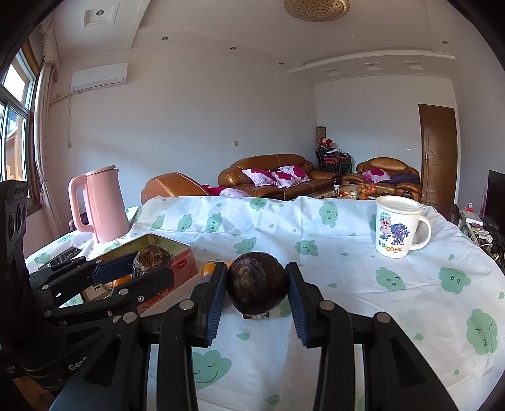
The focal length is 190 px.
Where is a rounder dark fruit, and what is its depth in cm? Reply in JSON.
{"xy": [256, 280], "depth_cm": 10.3}
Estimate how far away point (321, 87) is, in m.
3.888
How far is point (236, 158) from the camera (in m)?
3.108
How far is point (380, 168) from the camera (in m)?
3.163
